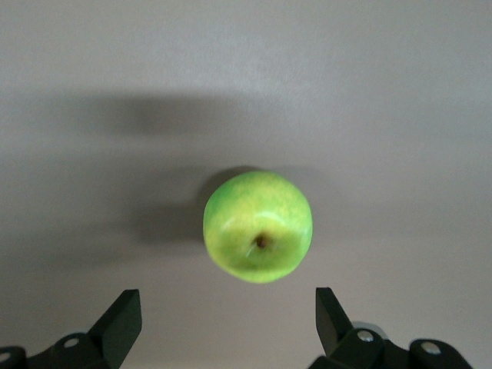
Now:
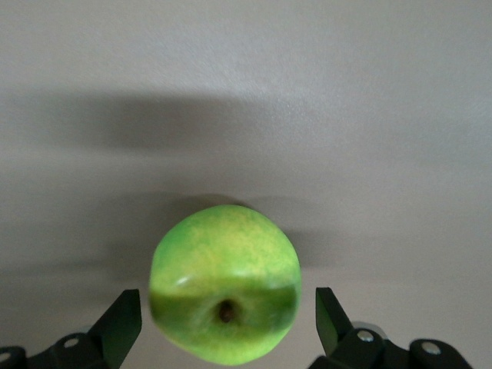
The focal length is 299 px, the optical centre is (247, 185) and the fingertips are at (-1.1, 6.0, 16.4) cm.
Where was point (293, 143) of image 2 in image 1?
[301, 125]
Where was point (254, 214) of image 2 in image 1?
[277, 175]
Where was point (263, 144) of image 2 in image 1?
[278, 126]
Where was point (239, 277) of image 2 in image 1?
[270, 216]
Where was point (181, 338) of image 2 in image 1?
[231, 261]
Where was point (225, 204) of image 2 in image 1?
[253, 170]
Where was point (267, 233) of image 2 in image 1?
[288, 187]
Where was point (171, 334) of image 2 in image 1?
[223, 259]
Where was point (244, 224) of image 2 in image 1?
[271, 181]
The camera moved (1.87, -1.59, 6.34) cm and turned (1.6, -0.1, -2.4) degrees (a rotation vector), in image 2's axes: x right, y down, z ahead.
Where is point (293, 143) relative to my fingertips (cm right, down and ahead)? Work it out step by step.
Match in image 1: (301, 125)
Lens distortion: small
With the camera's turn undone = (301, 125) rotated by (-1.6, 0.1, 2.4) degrees = (304, 136)
Parallax in x = 304 - 293 = 11 px
Pixels from centre = 304 - 247 = 57 px
Depth = (focal length * move right - pixels from centre * move ahead) / parallax = (299 * 1.87 - 57 * 6.34) / 11 = (559.13 - 361.38) / 11 = 197.75 / 11 = 18.0 cm
Right of the camera = (x - centre x) * depth / focal length = (293 - 247) * 18.0 / 299 = 2.8 cm
Down from the camera = (y - centre y) * depth / focal length = (143 - 185) * 18.0 / 299 = -2.5 cm
From the fingertips = (right, down, depth) - fingertips = (2.8, -2.5, 18.0) - (-1.1, 6.0, 16.4) = (3.9, -8.5, 1.6) cm
Between the fingers? no
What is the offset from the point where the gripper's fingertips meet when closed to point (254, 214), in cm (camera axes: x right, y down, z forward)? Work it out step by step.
Match in image 1: (277, 175)
Lens distortion: small
With the camera's turn undone = (277, 175) rotated by (-1.6, 0.1, 2.4) degrees = (278, 185)
Parallax in y = 185 - 214 = -29 px
Pixels from centre = 185 - 185 = 0 px
Depth = (focal length * move down - pixels from centre * move ahead) / parallax = (299 * (-1.59) - 0 * 6.34) / (-29) = (-475.41 - 0) / (-29) = -475.41 / (-29) = 16.4 cm
Right of the camera = (x - centre x) * depth / focal length = (254 - 247) * 16.4 / 299 = 0.4 cm
Down from the camera = (y - centre y) * depth / focal length = (214 - 185) * 16.4 / 299 = 1.6 cm
From the fingertips = (right, down, depth) - fingertips = (0.4, 1.6, 16.4) - (-1.1, 6.0, 16.4) = (1.5, -4.4, 0.0) cm
Between the fingers? no
